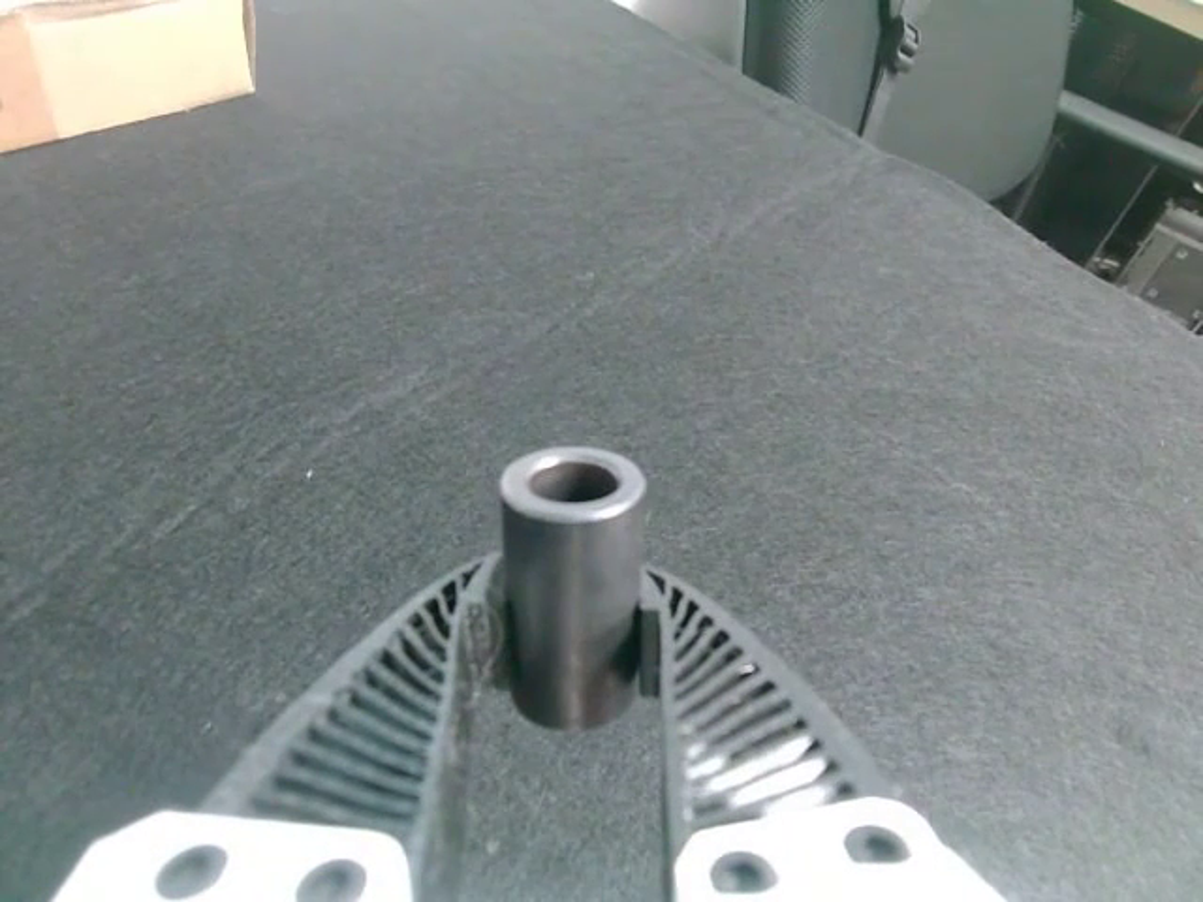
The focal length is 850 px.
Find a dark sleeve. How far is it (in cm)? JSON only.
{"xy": [568, 545], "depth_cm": 11.2}
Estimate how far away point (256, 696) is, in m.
0.203
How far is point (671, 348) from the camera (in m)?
0.319
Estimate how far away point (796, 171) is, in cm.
42.8
